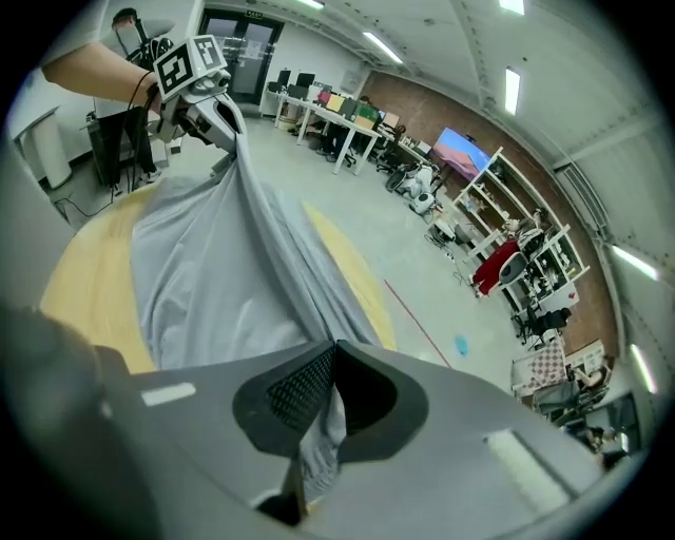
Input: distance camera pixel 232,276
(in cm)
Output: It's 17.2 centimetres away.
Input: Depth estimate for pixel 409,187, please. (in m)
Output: About 2.663 metres.
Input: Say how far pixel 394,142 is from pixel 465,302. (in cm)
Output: They're about 356.5 centimetres apart.
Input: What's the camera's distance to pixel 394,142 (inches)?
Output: It's about 119.5 inches away.
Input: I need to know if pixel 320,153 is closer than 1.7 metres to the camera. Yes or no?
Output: no
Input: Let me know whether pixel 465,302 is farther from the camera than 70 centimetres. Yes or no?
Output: yes
